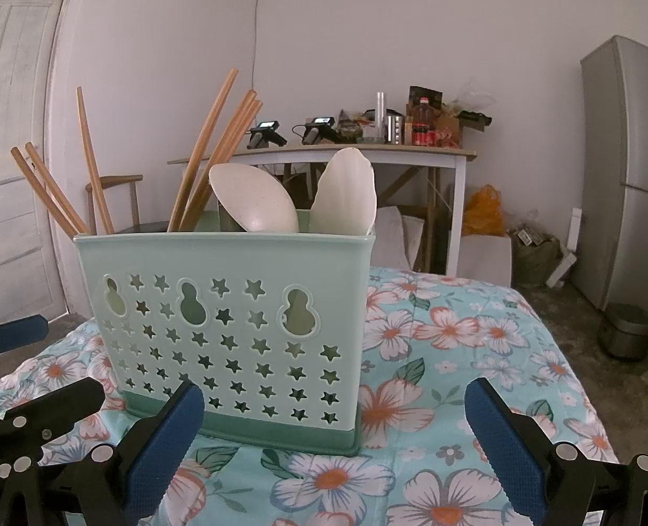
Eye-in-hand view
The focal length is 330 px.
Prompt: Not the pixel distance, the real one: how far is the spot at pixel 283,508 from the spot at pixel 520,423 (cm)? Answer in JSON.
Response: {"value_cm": 13.4}

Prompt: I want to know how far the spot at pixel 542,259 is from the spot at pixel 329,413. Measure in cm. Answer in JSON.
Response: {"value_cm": 199.5}

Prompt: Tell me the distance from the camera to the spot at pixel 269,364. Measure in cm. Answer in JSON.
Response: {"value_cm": 16.5}

